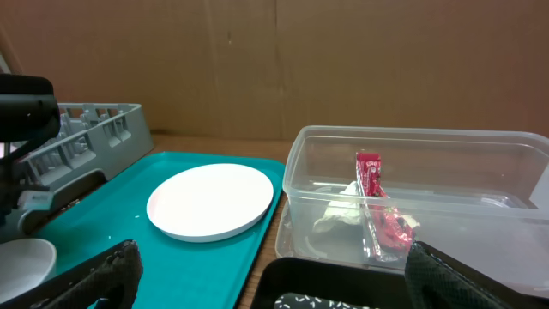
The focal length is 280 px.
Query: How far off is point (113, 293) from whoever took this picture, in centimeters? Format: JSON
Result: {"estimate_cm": 8.1}
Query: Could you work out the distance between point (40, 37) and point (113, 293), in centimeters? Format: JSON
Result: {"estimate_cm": 88.4}
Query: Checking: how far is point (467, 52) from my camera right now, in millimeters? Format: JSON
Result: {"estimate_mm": 478}
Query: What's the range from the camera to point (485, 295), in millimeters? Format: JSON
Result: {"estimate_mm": 61}
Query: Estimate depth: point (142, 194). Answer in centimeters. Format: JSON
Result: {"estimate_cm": 46.2}
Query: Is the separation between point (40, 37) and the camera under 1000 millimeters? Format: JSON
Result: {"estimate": true}
